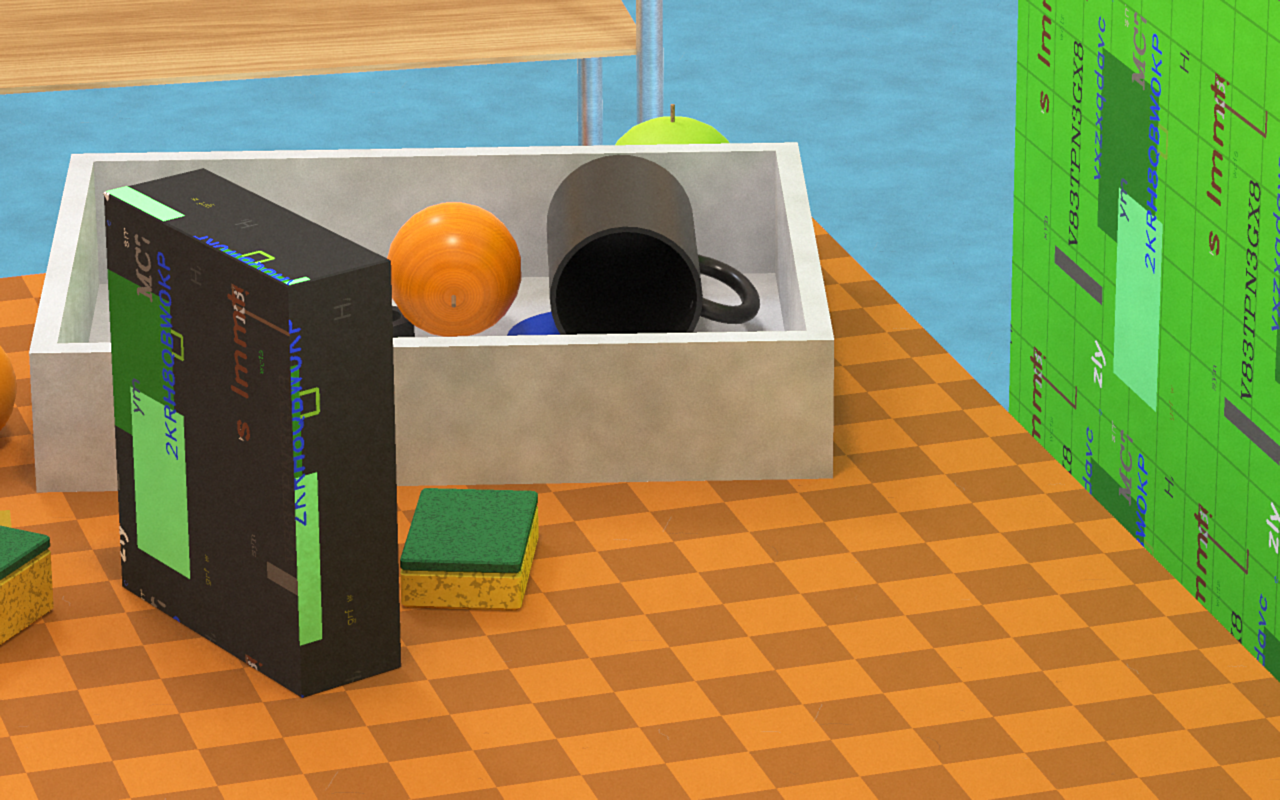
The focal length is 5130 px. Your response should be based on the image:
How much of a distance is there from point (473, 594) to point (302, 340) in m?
0.203

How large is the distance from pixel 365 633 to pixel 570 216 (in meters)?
0.429

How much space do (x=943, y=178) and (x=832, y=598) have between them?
2971 mm

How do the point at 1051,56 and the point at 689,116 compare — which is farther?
the point at 689,116

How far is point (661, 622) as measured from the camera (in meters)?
2.425

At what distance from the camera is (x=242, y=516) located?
2.354 metres

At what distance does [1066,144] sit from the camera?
2.951 m

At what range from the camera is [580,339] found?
2560 millimetres

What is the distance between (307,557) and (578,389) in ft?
0.910

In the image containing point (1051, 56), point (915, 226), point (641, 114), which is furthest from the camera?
point (915, 226)

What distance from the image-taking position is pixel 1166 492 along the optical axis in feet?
9.398

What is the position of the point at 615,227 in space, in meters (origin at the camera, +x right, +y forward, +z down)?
(-0.013, 2.677, -0.090)

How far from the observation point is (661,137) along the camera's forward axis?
9.397 feet

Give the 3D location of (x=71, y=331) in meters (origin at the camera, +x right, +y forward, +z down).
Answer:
(-0.293, 2.648, -0.035)

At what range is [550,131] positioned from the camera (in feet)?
18.181

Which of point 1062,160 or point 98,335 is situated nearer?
point 98,335

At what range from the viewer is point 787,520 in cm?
253.7
